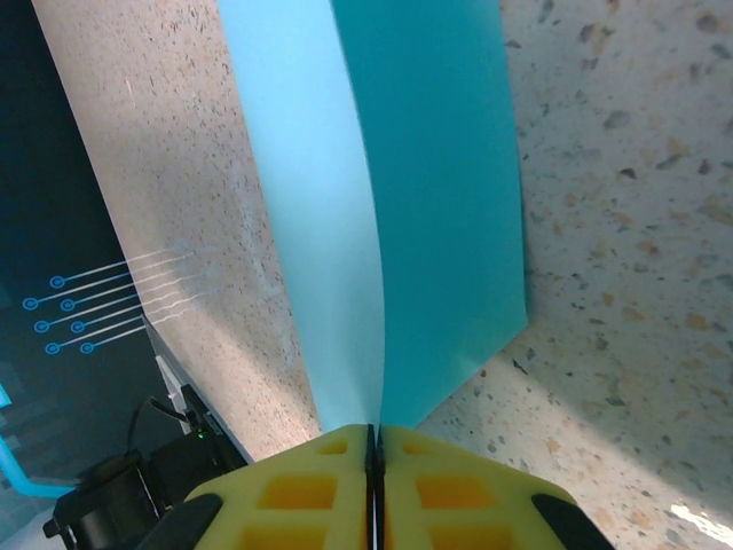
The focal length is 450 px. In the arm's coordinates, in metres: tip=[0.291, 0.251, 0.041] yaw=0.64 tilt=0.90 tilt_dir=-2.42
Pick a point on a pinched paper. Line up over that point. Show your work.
Pinched paper: at (424, 171)
Where the gripper would land: (481, 375)
Offset right in the image ≈ 0.000 m
Offset up in the image ≈ 0.055 m
Image right, in the arm's axes = (cos(yaw), sin(yaw)) = (cos(0.64), sin(0.64)) = (0.802, 0.597)
Image up, in the arm's axes = (-sin(yaw), cos(yaw)) = (-0.597, 0.802)
Move = offset right × image right + offset up × image up = 0.000 × (0.802, 0.597) + 0.055 × (-0.597, 0.802) = (-0.033, 0.044) m
Target = tip + move = (0.291, 0.251) + (-0.033, 0.044) = (0.258, 0.295) m
Length of the move = √((-0.033)² + 0.044²) = 0.055 m
Already lined up (within 0.02 m)? 0.055 ≥ 0.02, so no
